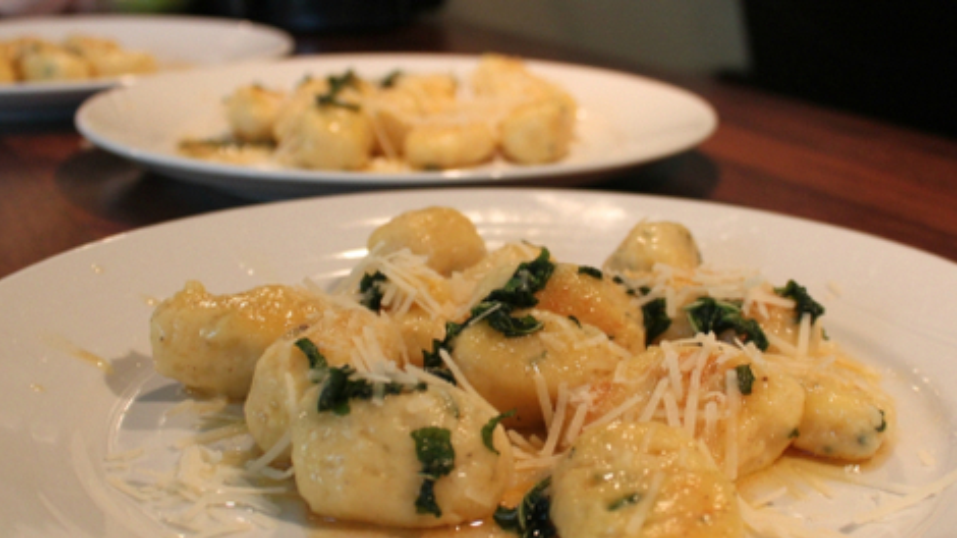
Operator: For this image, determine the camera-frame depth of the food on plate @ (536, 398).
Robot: 12.1 in
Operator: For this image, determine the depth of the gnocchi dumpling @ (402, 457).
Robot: 10.6 in
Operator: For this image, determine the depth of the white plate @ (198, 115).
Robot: 22.0 in
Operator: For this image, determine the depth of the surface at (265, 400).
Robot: 11.5 in
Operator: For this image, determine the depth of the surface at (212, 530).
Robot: 10.3 in
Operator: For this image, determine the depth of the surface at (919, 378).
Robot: 12.7 in
